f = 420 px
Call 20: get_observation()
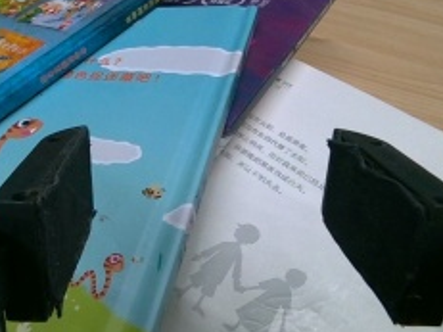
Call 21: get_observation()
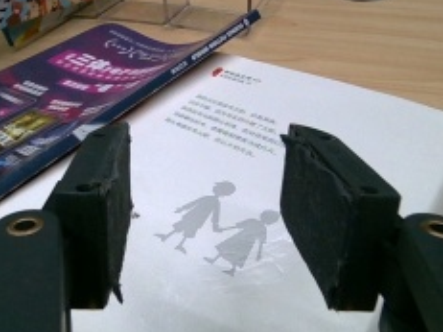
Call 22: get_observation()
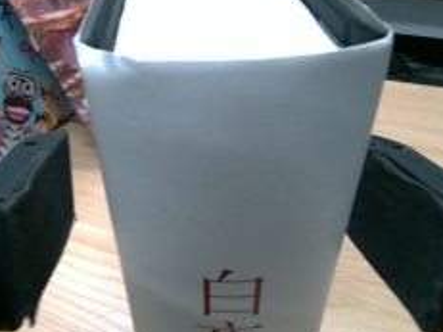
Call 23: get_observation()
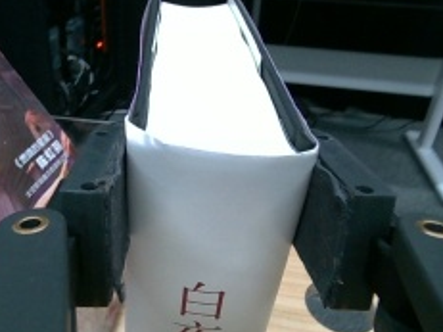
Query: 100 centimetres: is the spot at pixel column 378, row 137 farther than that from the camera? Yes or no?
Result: Yes
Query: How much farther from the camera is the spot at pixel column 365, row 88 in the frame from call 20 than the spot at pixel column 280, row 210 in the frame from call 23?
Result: 18.3 centimetres
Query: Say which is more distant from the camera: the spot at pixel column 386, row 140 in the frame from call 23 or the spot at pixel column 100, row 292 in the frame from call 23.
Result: The spot at pixel column 386, row 140 in the frame from call 23
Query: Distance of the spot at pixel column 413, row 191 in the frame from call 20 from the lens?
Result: 7.7 centimetres
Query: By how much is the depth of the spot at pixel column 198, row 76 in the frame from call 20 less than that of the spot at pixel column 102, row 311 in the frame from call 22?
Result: 7.0 centimetres
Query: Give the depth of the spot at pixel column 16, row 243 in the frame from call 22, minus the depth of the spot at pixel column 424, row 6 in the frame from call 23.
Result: -153.7 centimetres
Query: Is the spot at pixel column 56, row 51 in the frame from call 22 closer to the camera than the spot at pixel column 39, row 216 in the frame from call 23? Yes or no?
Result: No
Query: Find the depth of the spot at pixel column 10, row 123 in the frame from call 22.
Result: 36.5 centimetres
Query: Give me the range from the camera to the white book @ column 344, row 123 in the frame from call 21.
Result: 20.2 centimetres
